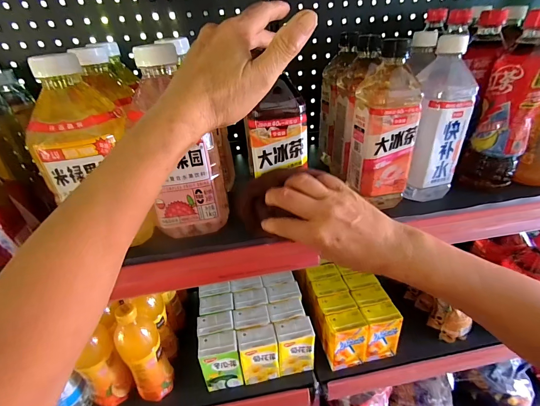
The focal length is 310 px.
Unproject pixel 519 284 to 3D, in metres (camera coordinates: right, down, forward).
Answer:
(0.227, 0.074, 0.280)

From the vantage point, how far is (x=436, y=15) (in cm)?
50.7

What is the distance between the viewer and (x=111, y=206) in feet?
0.645

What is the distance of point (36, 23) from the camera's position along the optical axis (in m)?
0.321

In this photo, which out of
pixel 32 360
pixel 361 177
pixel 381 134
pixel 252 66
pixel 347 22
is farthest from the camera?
pixel 347 22

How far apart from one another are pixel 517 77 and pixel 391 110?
0.529 feet

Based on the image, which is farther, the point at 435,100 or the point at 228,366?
the point at 228,366

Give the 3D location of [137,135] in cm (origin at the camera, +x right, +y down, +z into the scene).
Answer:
(-9.0, -4.6, 20.8)

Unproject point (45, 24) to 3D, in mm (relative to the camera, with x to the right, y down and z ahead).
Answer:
(-237, -188, 324)

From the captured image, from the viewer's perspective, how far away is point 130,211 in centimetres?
20.6

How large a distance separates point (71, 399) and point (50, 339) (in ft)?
1.466

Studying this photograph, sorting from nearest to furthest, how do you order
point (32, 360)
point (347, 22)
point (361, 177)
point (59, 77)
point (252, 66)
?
point (32, 360) → point (252, 66) → point (59, 77) → point (361, 177) → point (347, 22)

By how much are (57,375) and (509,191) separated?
1.852 feet

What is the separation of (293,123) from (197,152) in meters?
0.105

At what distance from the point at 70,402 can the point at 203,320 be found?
23.9 centimetres

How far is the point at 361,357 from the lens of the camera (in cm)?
58.2

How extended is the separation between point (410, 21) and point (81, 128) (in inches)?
21.63

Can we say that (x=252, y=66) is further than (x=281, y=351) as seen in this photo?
No

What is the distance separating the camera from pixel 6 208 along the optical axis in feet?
1.183

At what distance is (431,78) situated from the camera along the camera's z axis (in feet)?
1.169

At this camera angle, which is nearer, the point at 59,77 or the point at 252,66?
the point at 252,66

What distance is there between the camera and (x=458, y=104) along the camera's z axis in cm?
35.4

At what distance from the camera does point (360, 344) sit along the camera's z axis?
57.0 cm
